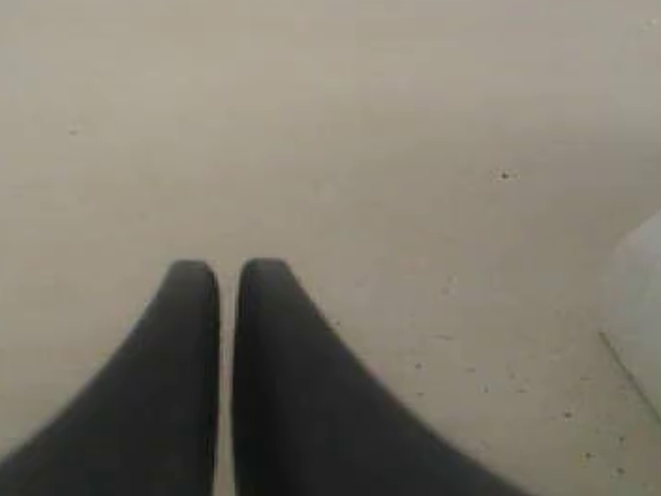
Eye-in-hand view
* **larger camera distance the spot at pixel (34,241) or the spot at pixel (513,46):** the spot at pixel (513,46)
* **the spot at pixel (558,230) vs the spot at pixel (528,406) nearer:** the spot at pixel (528,406)
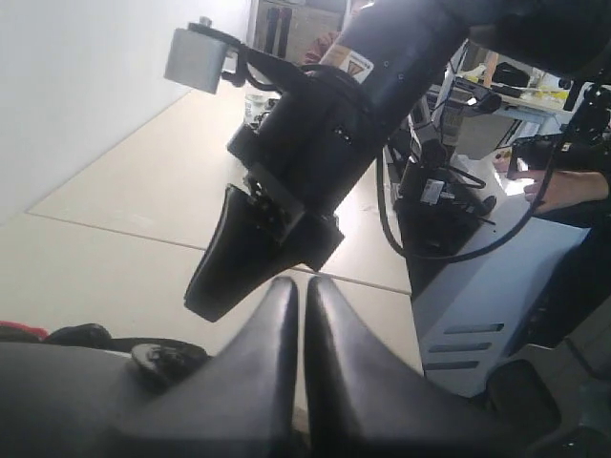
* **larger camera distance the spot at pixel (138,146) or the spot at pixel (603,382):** the spot at pixel (138,146)
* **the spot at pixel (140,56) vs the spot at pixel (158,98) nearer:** the spot at pixel (140,56)
